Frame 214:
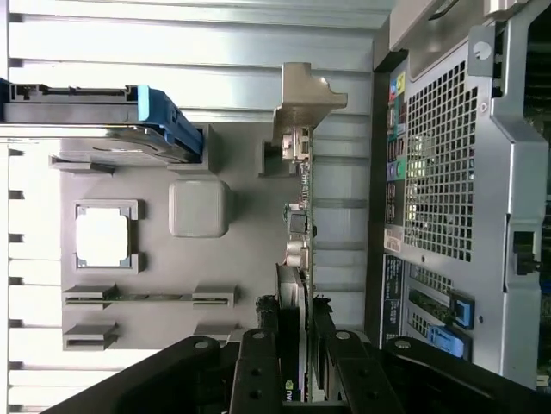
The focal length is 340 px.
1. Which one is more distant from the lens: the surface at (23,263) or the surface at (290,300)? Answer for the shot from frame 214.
the surface at (23,263)
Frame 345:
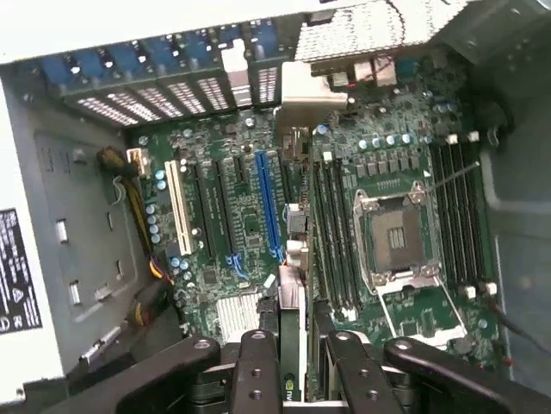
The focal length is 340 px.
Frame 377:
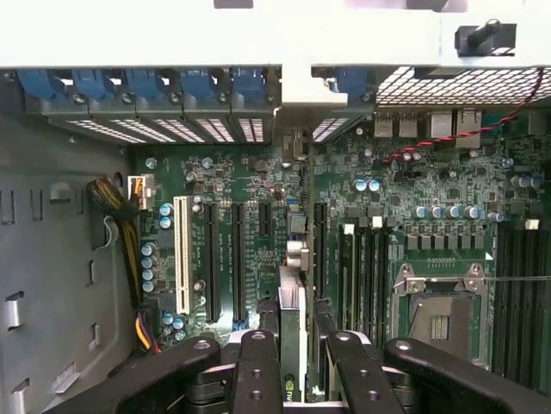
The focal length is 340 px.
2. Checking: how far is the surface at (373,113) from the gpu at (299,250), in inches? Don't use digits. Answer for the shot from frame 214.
seven inches
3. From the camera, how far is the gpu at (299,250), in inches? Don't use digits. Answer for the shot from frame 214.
six inches
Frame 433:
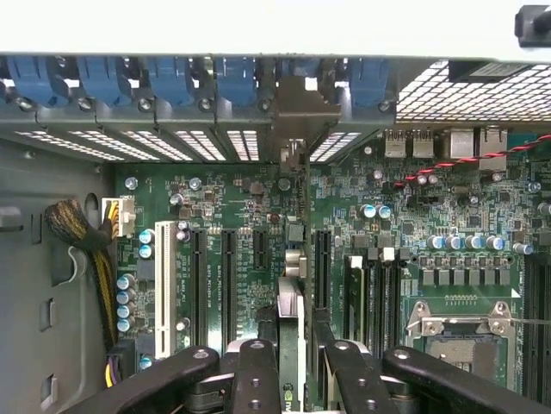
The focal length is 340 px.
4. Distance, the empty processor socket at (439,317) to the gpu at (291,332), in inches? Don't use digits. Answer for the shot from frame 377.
seven inches
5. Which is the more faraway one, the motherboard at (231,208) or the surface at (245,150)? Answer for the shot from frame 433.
the motherboard at (231,208)
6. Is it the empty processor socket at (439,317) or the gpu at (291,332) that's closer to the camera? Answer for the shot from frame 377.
the gpu
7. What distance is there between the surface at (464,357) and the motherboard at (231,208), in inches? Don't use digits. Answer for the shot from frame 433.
seven inches
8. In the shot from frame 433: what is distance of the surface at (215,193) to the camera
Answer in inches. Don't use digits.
nine inches
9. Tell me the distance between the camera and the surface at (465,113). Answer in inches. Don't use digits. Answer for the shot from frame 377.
nine inches
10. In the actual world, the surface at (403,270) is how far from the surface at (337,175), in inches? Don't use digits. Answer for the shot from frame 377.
four inches
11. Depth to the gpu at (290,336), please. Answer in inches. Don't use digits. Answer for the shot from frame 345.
five inches
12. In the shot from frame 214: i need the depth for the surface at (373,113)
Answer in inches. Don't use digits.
twelve inches
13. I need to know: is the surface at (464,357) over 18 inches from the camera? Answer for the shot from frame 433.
no
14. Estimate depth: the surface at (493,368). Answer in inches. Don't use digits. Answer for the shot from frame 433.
nine inches
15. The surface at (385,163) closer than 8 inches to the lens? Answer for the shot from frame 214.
no
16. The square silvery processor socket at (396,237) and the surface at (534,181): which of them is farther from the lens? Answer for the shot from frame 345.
the square silvery processor socket at (396,237)
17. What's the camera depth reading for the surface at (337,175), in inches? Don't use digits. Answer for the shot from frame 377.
ten inches
